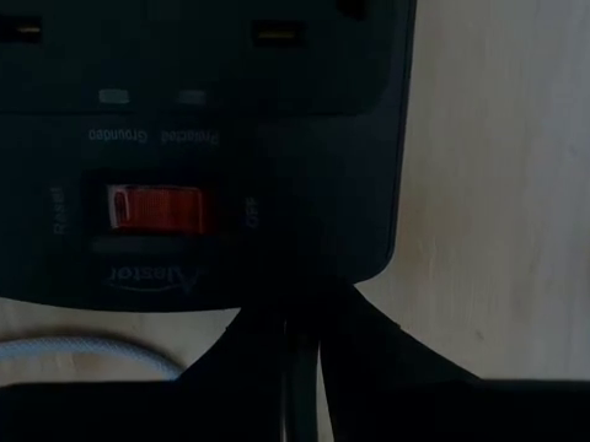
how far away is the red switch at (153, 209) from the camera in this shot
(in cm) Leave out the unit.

8.1

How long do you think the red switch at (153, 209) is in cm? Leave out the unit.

1.9

